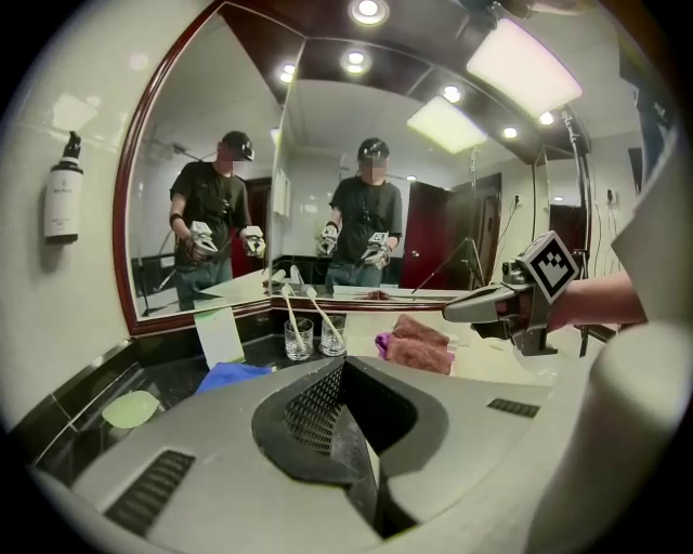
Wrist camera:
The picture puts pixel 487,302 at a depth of 0.17 m.
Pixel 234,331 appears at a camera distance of 0.35 m.
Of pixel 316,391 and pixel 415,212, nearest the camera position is pixel 316,391.
